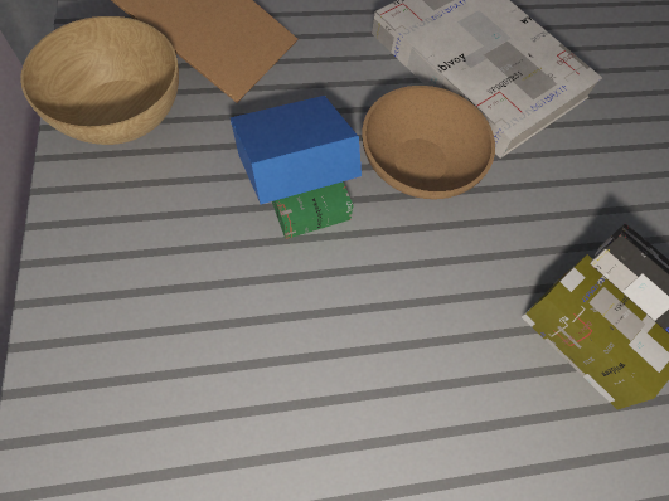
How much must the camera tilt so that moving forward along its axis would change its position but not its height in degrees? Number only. 65
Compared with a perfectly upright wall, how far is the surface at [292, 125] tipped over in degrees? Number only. 65
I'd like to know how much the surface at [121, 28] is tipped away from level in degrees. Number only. 82
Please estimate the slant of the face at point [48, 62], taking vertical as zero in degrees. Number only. 15
